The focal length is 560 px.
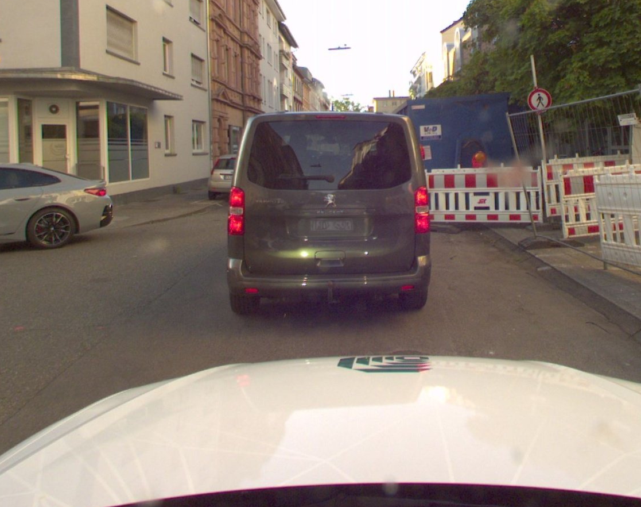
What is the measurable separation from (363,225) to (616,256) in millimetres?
3227

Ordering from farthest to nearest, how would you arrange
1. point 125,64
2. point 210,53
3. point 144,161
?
point 210,53, point 144,161, point 125,64

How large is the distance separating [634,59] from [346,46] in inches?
966

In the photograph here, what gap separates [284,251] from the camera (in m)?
4.91

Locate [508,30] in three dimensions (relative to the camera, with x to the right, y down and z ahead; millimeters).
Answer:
(3684, -4243, 10009)

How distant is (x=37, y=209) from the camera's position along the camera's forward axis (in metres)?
9.61

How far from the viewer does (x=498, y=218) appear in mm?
9854

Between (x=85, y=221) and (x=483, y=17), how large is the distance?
28.4 feet

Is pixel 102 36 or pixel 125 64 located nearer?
pixel 102 36

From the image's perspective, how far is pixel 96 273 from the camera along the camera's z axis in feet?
24.9

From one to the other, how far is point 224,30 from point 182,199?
13168 millimetres

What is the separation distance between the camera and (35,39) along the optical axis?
13.8 meters

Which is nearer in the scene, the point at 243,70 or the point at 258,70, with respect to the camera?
the point at 243,70

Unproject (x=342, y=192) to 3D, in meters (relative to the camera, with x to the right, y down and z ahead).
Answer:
(0.21, -0.52, 4.82)

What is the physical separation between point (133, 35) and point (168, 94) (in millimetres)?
2196

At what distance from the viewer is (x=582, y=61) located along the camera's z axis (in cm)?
840

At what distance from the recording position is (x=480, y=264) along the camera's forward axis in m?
7.36

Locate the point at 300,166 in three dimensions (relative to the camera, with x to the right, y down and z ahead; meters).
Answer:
(-0.16, -0.75, 4.82)

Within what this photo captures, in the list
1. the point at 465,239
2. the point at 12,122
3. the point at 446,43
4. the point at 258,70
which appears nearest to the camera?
the point at 465,239

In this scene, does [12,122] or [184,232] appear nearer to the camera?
[184,232]

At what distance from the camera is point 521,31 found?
31.2ft

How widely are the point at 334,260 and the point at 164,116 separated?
56.0 feet

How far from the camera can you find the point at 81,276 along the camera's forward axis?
745 cm
